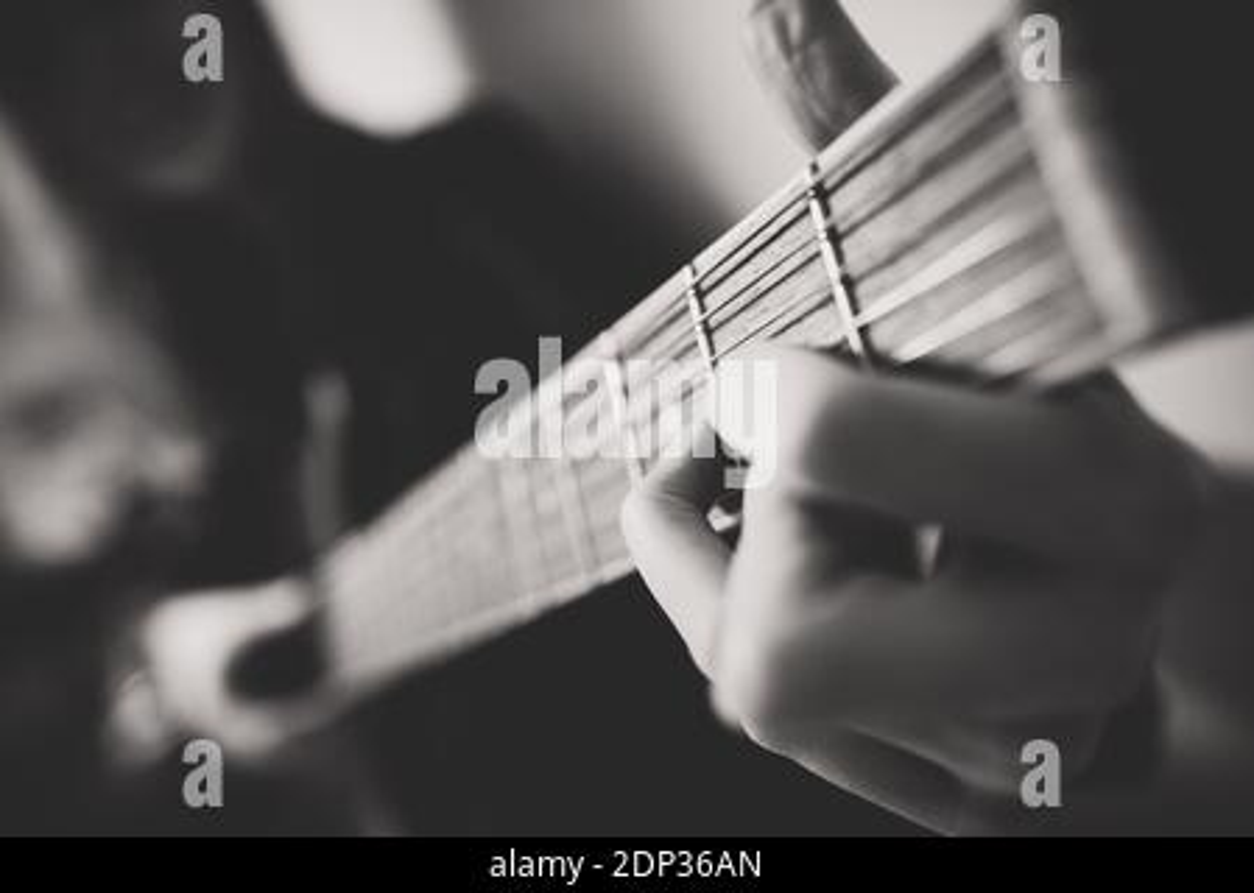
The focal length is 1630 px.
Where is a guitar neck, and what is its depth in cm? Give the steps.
Position in the image: (814, 266)
Opposite edges: (328, 626), (1098, 140)
Size in pixels = √((1098 − 328)² + (626 − 140)²) = 911 px
Physical size ≈ 23.0 cm
Depth = focal length × physical size ÷ size in pixels = 1630 × 23.0 ÷ 911 = 41.2 cm
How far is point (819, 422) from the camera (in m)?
0.382
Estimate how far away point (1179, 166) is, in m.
0.338
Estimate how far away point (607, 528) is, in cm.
54.8
